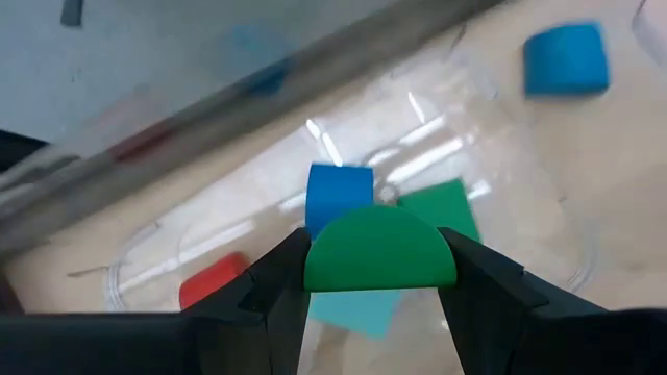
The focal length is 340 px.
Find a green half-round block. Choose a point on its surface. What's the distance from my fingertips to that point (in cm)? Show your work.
Where the fingertips would meet: at (367, 250), depth ≈ 11.0 cm
Green half-round block: at (378, 250), depth ≈ 8.2 cm
Ahead = object depth − fingertip depth = 8.2 − 11.0 = -2.8 cm
Right of the fingertips ≈ 0.0 cm
Down from the fingertips ≈ -0.5 cm
Straight-line distance = √(ahead² + right² + down²) = √((-2.8)² + 0.0² + (-0.5)²) = 2.8 cm
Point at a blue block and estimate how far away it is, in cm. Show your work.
Position in the image: (566, 67)
Edges: (562, 25), (568, 95)
Size in the image = √((568 − 562)² + (95 − 25)²) = 70 px
Actual size ≈ 3.4 cm
Distance from the camera = focal length × actual size / size in the image = 340 × 3.4 / 70 = 16.5 cm
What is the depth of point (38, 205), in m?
0.160
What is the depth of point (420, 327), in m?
0.171
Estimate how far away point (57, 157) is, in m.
0.169
